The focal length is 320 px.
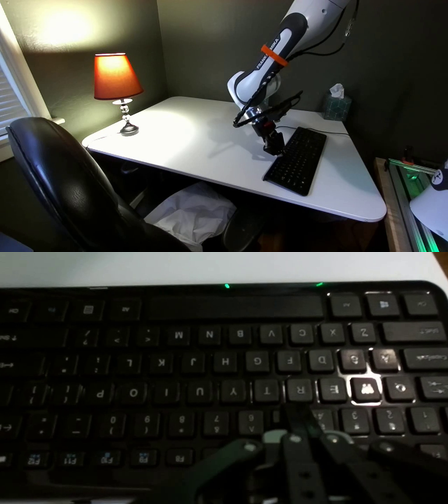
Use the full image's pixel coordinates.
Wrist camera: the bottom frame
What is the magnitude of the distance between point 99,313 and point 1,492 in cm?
11.4

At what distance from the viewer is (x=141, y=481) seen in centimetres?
16.7

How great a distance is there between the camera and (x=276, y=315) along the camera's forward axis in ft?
0.68

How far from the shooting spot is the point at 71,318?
0.21 meters

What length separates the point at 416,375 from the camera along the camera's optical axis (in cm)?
18.8

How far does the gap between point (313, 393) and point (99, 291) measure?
15.5 cm

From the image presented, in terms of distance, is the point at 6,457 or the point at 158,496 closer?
the point at 158,496

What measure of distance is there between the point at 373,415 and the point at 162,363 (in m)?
0.12

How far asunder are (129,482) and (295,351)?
0.390 feet

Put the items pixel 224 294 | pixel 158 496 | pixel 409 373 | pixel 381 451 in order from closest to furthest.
pixel 158 496, pixel 381 451, pixel 409 373, pixel 224 294

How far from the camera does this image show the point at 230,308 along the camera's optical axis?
210 mm

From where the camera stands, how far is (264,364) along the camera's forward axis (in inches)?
7.52

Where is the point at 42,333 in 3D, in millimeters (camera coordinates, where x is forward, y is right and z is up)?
(206, -112, 27)

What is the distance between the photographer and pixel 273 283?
0.22 metres

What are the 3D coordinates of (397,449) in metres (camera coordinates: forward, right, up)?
(0.115, 0.063, -0.026)

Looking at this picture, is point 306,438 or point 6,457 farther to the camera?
point 6,457

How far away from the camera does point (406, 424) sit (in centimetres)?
17.5
